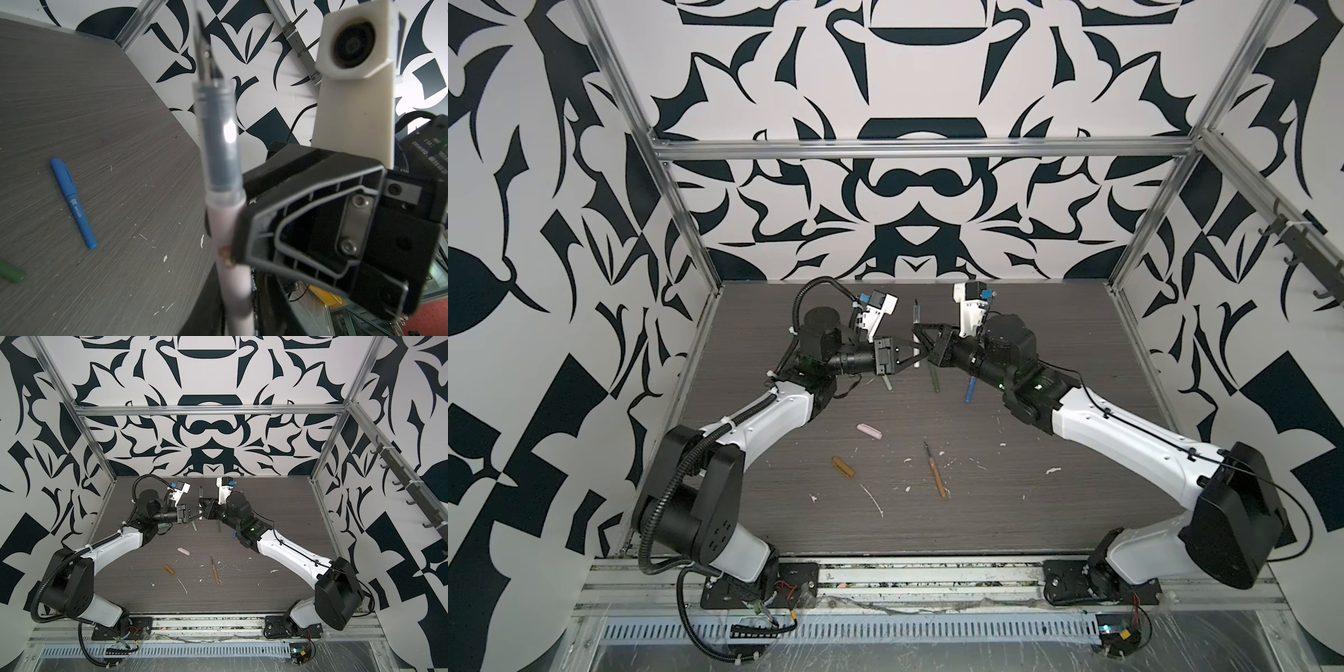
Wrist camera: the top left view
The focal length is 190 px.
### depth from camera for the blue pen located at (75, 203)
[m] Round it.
Roughly 0.30 meters from the viewpoint.

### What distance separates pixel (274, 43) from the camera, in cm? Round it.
Estimated at 57 centimeters.

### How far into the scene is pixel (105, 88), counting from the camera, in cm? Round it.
About 48 centimeters.

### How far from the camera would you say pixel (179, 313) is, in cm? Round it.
The depth is 34 centimeters.

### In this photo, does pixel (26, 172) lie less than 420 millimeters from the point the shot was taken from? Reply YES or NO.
YES

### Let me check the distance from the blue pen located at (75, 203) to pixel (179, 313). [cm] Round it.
I'd say 24 centimeters.

